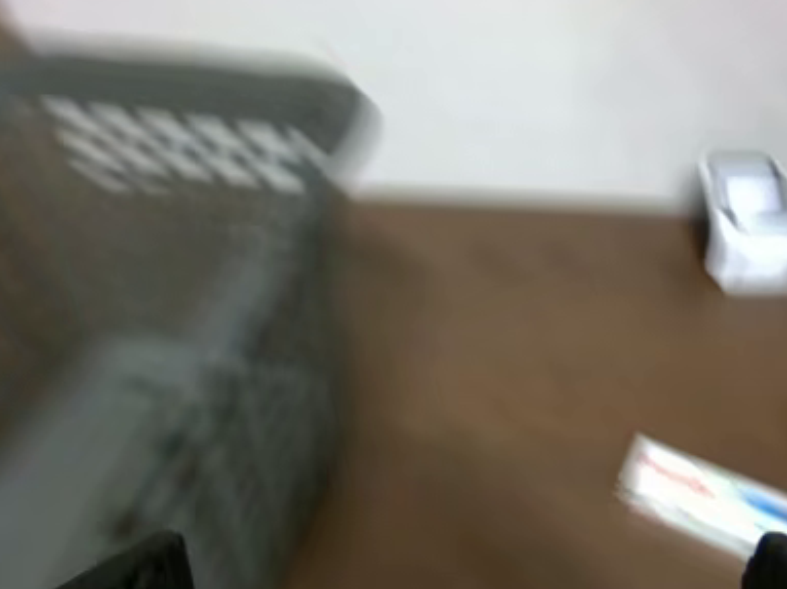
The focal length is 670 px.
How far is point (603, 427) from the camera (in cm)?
56.4
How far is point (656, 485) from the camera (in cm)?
49.7
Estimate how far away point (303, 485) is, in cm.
46.5
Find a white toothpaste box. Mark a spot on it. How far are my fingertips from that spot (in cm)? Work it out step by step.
Where the fingertips would meet: at (456, 568), depth ≈ 9.5 cm
White toothpaste box: at (675, 487), depth ≈ 49.4 cm
Ahead = object depth − fingertip depth = 49.4 − 9.5 = 39.9 cm
Right of the fingertips ≈ 15.8 cm
Down from the fingertips ≈ 8.1 cm
Total distance = √(ahead² + right² + down²) = √(39.9² + 15.8² + 8.1²) = 43.7 cm
